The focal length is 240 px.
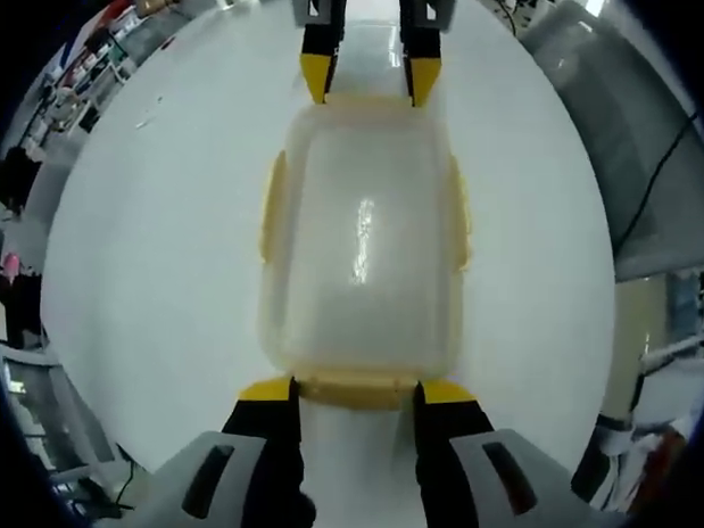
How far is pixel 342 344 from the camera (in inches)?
4.92

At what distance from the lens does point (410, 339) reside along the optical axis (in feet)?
0.401

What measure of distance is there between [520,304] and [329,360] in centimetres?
12.4

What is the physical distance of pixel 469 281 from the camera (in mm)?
133

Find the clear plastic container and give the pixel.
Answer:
[361, 238]

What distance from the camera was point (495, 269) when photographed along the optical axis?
0.436 ft

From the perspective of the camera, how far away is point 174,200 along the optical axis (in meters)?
0.170

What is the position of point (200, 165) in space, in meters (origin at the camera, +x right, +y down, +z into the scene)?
(-0.137, -0.089, 0.174)

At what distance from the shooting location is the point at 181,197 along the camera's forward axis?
16.9 cm

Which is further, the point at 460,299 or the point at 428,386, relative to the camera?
the point at 460,299

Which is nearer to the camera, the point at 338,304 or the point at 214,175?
the point at 338,304

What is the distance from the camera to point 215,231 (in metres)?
0.157

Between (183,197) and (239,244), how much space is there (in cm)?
8.6

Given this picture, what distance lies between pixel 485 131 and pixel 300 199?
0.517 feet

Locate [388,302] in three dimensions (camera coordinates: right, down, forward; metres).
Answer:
(0.020, 0.020, 0.128)

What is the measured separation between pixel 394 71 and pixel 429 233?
17.8 cm

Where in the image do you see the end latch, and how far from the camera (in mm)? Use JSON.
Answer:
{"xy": [358, 390], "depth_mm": 110}

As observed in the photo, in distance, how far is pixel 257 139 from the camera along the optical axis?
0.172 meters

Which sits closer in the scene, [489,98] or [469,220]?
[469,220]
